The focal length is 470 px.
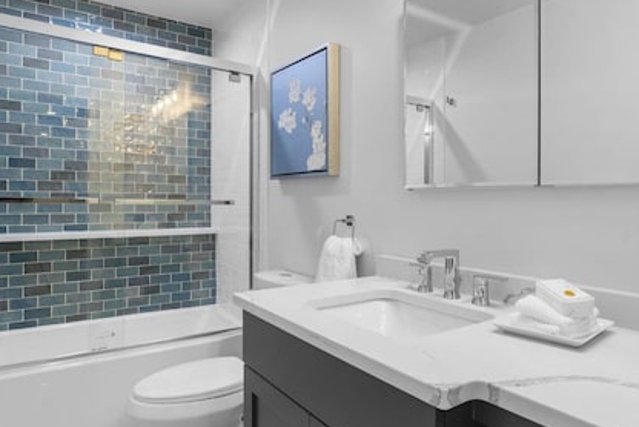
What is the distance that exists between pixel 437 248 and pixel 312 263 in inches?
34.3

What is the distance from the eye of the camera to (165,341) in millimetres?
2439

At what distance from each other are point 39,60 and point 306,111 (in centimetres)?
123

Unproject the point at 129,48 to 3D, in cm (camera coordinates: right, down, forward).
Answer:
(-93, -82, 245)

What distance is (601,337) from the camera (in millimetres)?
931

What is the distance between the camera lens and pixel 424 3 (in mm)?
1567

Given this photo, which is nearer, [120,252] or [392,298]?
[392,298]

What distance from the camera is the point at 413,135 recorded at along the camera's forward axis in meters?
1.62

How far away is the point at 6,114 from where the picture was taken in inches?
90.4

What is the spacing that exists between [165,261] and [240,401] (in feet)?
3.87

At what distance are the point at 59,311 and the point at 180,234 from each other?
684mm

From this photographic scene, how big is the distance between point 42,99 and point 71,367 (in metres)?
1.24

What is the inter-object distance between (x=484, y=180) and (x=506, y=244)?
202 millimetres

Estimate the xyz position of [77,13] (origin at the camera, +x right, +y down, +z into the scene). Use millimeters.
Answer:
(-1473, -1241, 3086)

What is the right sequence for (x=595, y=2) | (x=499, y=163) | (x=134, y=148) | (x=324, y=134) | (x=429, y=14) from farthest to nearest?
1. (x=134, y=148)
2. (x=324, y=134)
3. (x=429, y=14)
4. (x=499, y=163)
5. (x=595, y=2)

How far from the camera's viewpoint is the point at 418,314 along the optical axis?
1.41 m

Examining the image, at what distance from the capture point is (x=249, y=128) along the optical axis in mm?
2798

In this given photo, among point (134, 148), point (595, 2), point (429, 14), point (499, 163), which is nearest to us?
point (595, 2)

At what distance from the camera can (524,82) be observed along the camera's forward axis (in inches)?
48.7

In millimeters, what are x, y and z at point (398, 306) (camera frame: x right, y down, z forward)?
(258, 297, 1482)

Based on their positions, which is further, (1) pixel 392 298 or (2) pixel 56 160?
(2) pixel 56 160

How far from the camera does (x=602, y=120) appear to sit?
1.06 metres
